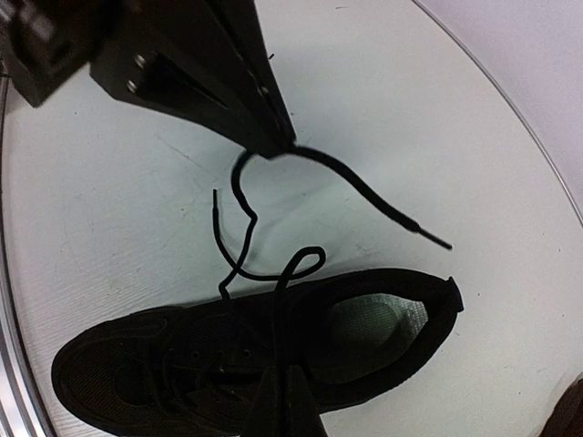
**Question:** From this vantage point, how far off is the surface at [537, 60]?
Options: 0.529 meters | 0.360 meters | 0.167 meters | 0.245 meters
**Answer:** 0.360 meters

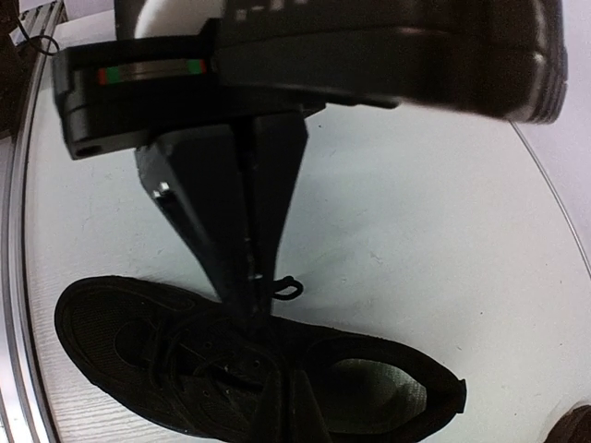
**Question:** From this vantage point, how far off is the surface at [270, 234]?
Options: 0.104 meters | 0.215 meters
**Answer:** 0.104 meters

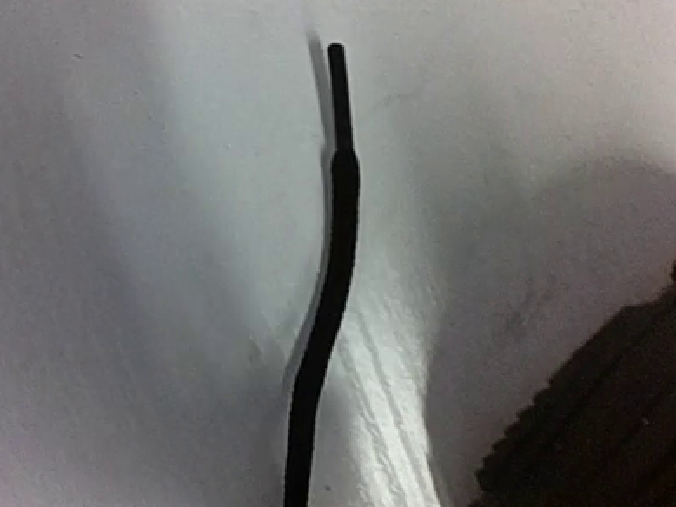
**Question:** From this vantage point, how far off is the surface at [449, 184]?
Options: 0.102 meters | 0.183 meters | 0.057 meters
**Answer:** 0.102 meters

